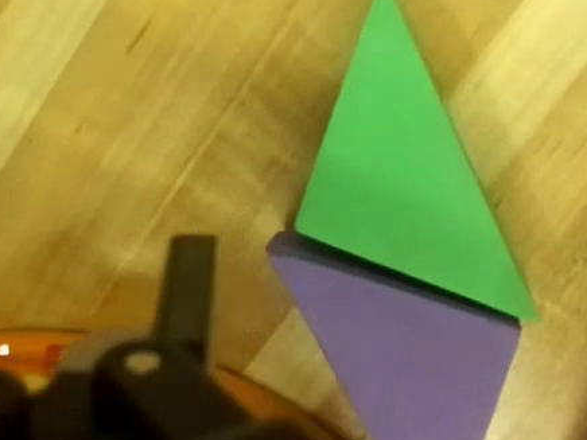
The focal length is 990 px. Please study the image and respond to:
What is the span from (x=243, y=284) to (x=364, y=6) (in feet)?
0.323

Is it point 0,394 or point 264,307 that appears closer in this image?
point 0,394

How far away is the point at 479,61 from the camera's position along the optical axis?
0.981ft

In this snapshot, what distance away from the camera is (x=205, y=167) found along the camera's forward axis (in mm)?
319

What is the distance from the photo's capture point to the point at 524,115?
301 mm

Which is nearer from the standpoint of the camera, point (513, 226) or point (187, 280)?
point (187, 280)

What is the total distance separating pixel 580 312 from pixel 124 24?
0.559 feet

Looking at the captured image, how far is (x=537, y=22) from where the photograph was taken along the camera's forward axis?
294 millimetres

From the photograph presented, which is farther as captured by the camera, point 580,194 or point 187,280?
point 580,194

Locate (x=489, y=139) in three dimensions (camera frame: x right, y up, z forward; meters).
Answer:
(0.060, 0.025, 0.304)

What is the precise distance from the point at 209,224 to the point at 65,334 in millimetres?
61

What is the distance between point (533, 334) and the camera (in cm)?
31.8

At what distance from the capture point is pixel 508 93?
30.0cm

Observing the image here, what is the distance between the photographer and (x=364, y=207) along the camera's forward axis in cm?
28.7

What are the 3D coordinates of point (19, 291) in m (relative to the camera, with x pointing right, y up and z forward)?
(-0.095, -0.024, 0.339)

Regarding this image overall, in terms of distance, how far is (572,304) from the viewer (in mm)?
313

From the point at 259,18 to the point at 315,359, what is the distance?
0.371 feet
